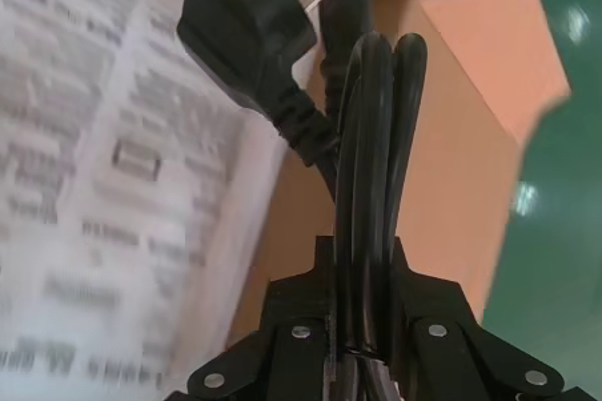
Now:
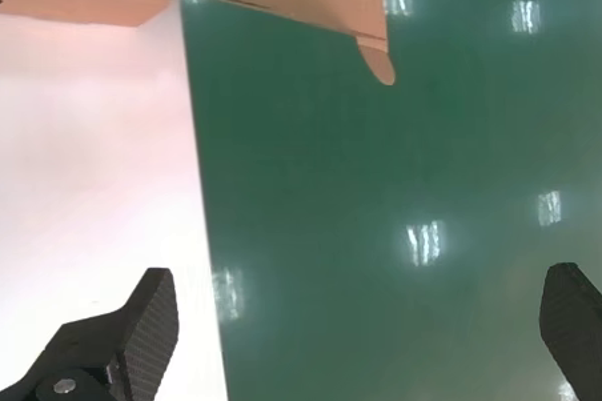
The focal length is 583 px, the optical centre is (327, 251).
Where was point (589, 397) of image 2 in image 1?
on the gripper
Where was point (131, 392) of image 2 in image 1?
on the gripper
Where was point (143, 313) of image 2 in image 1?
on the gripper
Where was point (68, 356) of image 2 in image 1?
on the gripper
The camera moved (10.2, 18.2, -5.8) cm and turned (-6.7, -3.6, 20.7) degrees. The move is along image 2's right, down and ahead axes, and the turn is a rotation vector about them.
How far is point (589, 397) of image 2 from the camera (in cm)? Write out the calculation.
Match in image 1: it moves with the camera, so can't triangulate
Depth ≈ 12.5 cm
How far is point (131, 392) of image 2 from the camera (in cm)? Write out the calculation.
Match in image 1: it moves with the camera, so can't triangulate
Depth ≈ 11.4 cm
